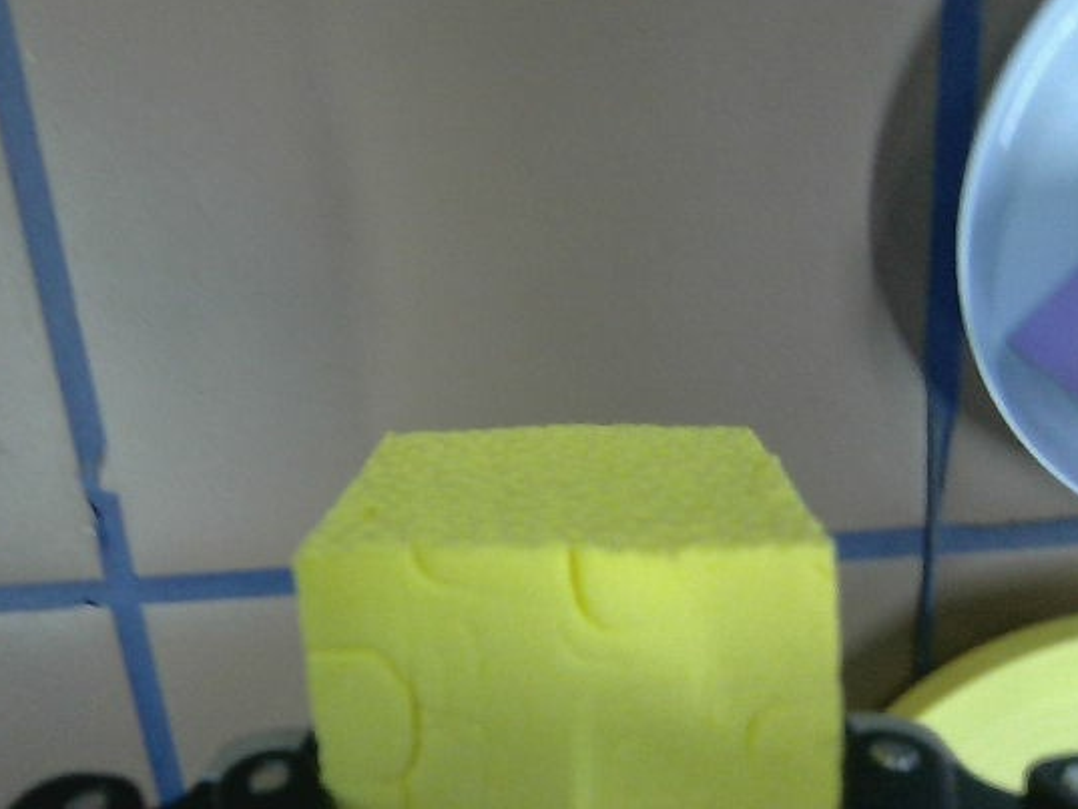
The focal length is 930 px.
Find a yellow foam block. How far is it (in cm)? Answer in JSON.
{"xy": [571, 619], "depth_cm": 9.6}
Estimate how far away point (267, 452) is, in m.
0.272
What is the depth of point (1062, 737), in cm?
28.7
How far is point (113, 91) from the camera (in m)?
0.243
